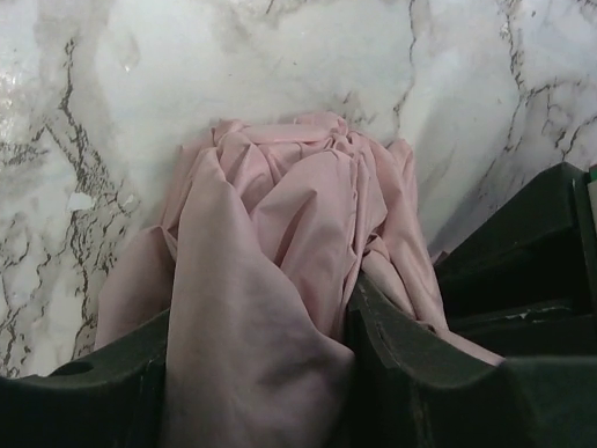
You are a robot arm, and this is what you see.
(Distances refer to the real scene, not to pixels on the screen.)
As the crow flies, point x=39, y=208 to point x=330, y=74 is 9.4 cm.
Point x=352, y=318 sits 10.2 cm from the camera.
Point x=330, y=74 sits 13.9 cm from the camera.
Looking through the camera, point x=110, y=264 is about 14.2 cm away.
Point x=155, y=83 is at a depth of 12.6 cm.
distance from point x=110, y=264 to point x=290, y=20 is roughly 9.2 cm
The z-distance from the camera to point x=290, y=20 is 13.0 cm.
